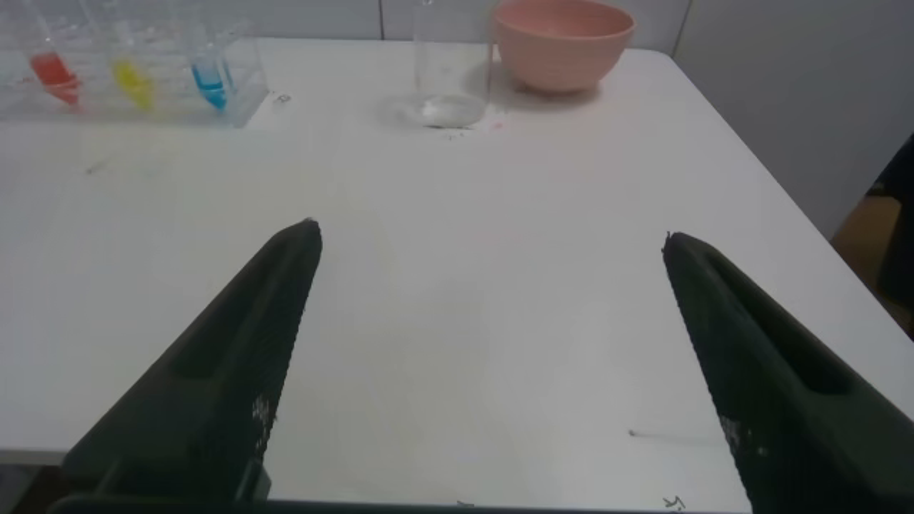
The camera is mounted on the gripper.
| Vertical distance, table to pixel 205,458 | 5.9 inches |
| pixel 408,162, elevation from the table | 0.0 inches |
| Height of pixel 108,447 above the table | 6.1 inches |
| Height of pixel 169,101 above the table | 0.7 inches |
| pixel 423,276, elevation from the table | 0.0 inches |
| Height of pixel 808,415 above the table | 5.9 inches |
